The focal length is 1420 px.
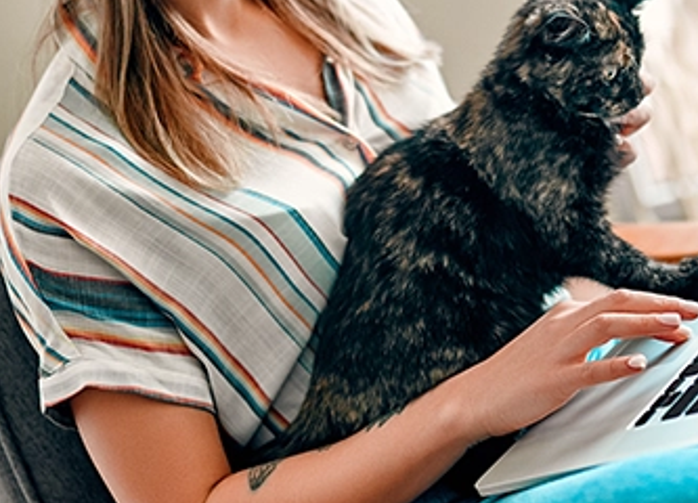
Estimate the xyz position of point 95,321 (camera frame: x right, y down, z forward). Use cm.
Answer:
(-22, 6, 126)

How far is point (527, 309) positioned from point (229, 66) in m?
0.40

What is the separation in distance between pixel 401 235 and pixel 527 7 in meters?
0.23

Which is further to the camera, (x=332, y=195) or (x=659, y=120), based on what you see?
(x=659, y=120)

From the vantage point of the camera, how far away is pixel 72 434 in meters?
1.37

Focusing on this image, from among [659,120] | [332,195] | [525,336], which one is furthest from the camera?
[659,120]

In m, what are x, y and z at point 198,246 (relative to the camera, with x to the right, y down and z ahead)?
(-0.13, -0.01, 1.30)

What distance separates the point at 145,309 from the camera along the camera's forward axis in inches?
50.9

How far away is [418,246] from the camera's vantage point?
1.26 metres

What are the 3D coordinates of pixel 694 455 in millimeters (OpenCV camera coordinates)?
(249, 148, 1020)

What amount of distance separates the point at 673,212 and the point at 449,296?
1663mm

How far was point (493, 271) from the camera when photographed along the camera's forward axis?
4.17 ft

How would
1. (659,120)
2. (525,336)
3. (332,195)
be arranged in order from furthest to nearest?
(659,120) > (332,195) > (525,336)

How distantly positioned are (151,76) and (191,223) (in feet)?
0.54

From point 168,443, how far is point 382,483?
191mm

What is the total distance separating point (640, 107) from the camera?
52.5 inches

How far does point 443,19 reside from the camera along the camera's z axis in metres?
2.74

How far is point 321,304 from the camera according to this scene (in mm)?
1381

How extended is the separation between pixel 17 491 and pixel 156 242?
26 centimetres

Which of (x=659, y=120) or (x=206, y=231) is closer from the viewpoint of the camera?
(x=206, y=231)

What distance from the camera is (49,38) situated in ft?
4.93

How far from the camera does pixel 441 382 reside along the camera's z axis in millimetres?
1257
